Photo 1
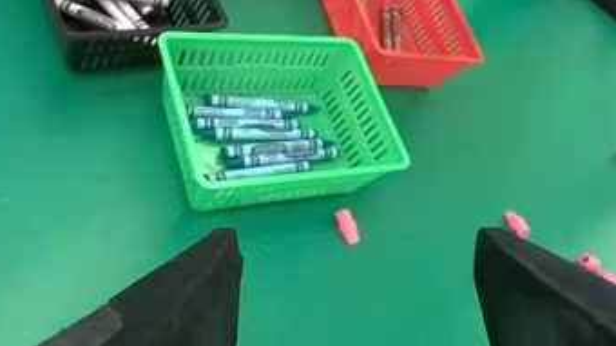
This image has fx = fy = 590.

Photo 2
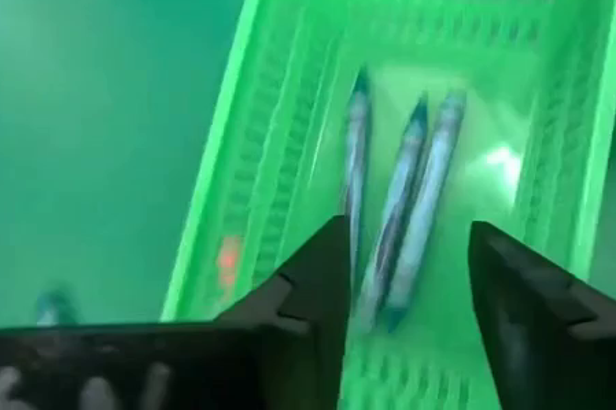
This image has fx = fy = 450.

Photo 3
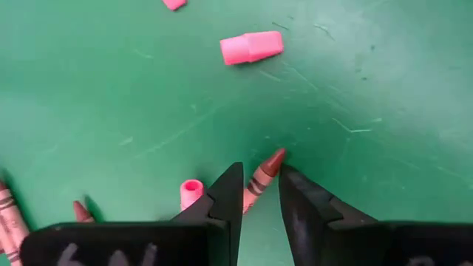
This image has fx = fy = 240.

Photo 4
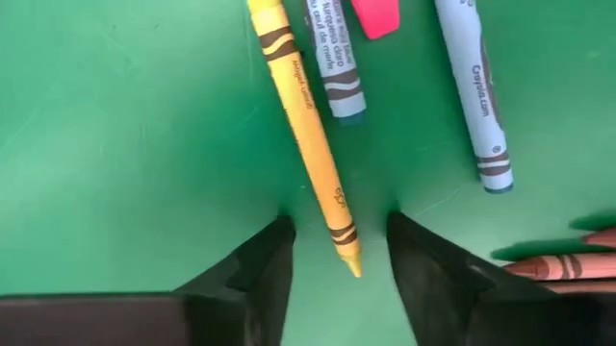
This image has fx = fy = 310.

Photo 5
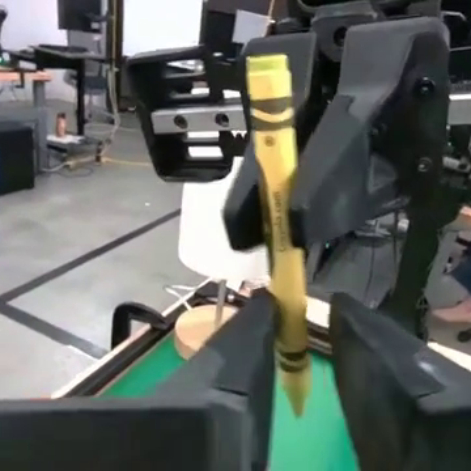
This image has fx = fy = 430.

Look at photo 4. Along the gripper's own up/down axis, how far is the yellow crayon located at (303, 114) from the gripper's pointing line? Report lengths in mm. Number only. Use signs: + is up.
42
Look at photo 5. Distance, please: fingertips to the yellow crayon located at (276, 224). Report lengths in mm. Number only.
25
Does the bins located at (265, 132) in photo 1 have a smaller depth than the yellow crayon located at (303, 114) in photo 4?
No
